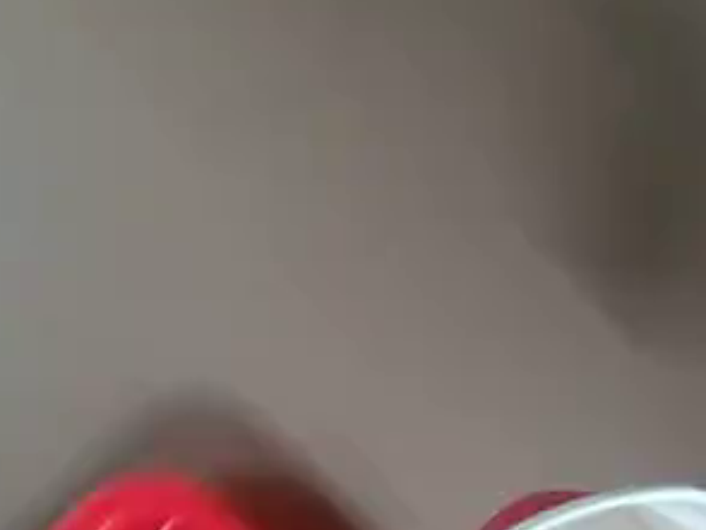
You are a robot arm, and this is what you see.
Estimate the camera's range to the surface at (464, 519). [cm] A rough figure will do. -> About 33 centimeters from the camera.
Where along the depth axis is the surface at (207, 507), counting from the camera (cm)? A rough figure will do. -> It's about 32 centimeters away.
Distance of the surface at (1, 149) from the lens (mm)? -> Looks like 357 millimeters.
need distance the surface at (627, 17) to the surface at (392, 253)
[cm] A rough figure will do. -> It comes to 11 centimeters.
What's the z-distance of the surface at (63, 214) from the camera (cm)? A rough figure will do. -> Approximately 35 centimeters.
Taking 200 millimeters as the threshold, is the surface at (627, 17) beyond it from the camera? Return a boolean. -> true
